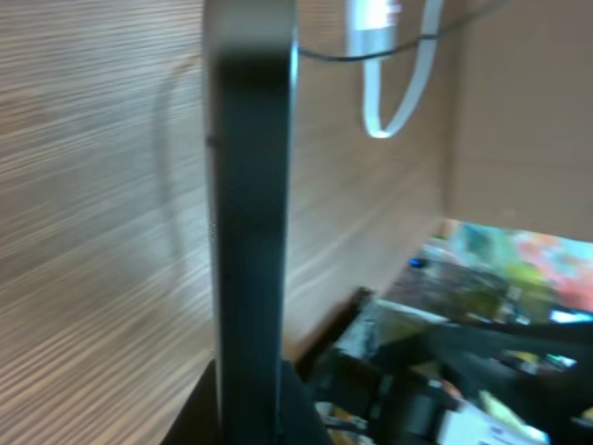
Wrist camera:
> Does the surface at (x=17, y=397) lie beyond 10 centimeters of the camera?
yes
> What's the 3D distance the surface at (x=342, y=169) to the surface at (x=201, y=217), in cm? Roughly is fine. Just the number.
22
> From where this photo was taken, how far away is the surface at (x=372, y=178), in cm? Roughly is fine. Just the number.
59
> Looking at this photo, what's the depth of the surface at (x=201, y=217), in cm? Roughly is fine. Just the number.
34
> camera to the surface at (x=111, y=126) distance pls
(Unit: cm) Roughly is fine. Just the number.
26
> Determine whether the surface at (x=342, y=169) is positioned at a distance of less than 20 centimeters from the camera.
no
